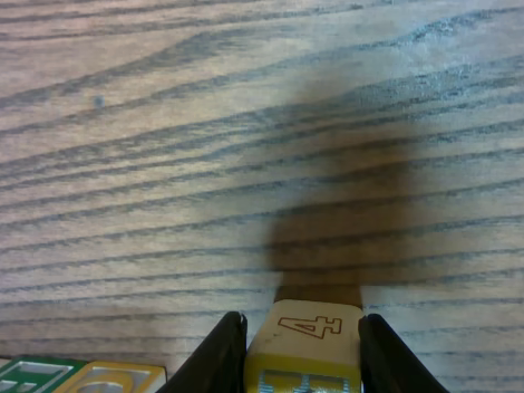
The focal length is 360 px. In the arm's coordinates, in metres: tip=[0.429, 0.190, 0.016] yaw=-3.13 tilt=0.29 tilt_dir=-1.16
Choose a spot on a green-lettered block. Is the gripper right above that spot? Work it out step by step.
Green-lettered block: at (30, 377)
Going straight down, the gripper lands at: (314, 332)
Offset right in the picture ≈ -0.100 m
Offset up in the picture ≈ -0.031 m
Picture right, in the arm's axes = (cos(yaw), sin(yaw)) = (cos(-3.13), sin(-3.13)) = (-1.000, -0.012)
Picture up, in the arm's axes = (-sin(yaw), cos(yaw)) = (0.012, -1.000)
Move = offset right × picture right + offset up × picture up = -0.100 × (-1.000, -0.012) + (-0.031) × (0.012, -1.000) = (0.100, 0.032) m
New position = tip + move = (0.429, 0.190) + (0.100, 0.032) = (0.529, 0.222) m
Length of the move = √(0.100² + 0.032²) = 0.105 m
Lined up (within 0.02 m)? 0.105 ≥ 0.02, so no
